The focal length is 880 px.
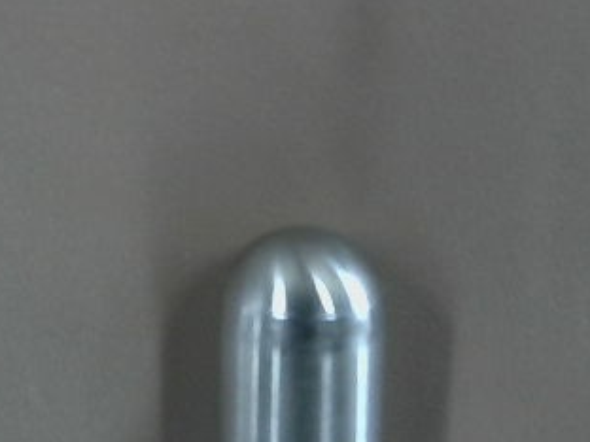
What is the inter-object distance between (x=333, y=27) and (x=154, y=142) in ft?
0.108

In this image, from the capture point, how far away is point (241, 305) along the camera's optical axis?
0.139 metres

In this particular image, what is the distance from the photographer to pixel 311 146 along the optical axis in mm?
138

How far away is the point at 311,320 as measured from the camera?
0.136 m

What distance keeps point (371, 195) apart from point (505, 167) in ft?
0.070

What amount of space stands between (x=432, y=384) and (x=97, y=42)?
0.079 meters

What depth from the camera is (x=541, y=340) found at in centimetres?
15.2

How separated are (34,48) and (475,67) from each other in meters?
0.067

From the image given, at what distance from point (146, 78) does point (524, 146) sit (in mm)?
60

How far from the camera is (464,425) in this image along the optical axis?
0.156m

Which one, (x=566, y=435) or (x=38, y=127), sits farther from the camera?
(x=566, y=435)

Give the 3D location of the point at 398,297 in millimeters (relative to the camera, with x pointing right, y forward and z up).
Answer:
(17, 148, -12)

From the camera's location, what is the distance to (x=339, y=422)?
0.140 metres

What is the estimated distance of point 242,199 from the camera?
0.140 metres

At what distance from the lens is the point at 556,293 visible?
14.9 centimetres

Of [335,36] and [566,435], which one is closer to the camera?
[335,36]

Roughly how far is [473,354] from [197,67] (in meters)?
0.066

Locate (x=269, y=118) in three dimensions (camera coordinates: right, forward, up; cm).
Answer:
(-0.4, 13.6, 1.6)

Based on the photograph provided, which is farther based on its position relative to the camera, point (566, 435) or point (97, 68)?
point (566, 435)

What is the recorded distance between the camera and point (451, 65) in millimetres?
135

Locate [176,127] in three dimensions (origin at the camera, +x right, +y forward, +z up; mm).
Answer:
(-18, 136, 15)
